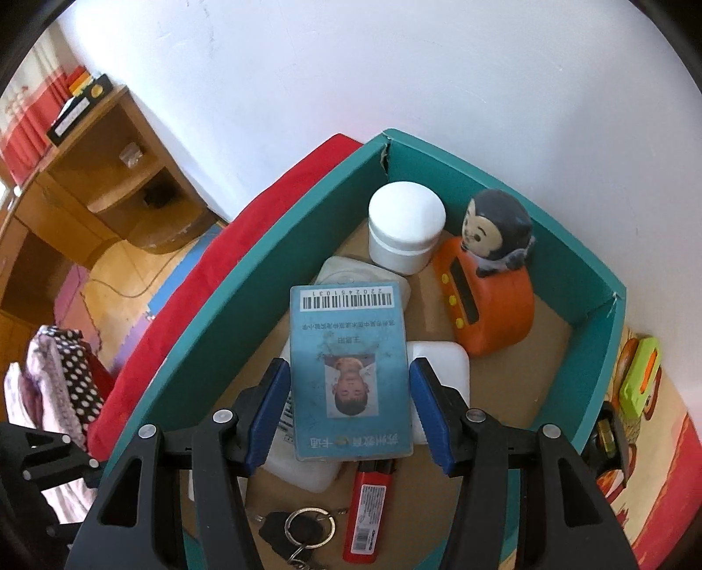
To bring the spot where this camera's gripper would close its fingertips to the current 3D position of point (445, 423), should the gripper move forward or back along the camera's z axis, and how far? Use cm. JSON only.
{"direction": "back", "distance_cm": 5.7}

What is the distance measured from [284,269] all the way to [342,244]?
5.2 centimetres

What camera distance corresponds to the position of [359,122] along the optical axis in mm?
202

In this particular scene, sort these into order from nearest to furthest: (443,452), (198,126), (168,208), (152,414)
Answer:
1. (443,452)
2. (152,414)
3. (198,126)
4. (168,208)

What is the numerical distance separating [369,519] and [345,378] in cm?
9.0

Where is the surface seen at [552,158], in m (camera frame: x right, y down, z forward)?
(0.130, -0.087, 0.116)

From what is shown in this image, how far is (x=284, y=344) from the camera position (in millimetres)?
148

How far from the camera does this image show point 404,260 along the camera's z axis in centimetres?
15.3

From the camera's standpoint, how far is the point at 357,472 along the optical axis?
0.126 metres

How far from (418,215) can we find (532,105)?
10.4cm

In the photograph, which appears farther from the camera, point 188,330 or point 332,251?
point 332,251

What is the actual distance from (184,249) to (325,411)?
1.394m

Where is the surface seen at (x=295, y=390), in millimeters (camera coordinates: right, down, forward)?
(-24, 43, 116)

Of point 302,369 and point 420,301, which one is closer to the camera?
point 302,369

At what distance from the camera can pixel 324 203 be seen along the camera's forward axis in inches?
5.56

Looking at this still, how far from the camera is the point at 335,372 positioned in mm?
118

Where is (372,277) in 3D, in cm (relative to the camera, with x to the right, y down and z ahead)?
(1.5, -1.1, 16.1)

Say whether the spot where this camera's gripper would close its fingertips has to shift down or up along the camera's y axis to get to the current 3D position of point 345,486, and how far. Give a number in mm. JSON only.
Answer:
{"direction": "down", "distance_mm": 78}

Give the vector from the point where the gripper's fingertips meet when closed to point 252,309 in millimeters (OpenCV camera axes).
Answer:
(-52, -29, 9)

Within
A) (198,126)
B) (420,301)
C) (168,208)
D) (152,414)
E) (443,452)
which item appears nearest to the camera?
(443,452)

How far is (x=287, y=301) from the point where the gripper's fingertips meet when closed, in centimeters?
6.0

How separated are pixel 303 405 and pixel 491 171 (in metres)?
0.197

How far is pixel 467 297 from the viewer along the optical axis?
5.35 inches

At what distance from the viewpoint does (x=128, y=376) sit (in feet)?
0.522

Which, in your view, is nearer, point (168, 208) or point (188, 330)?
point (188, 330)

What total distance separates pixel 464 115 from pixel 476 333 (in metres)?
0.140

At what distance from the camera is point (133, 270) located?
1.184m
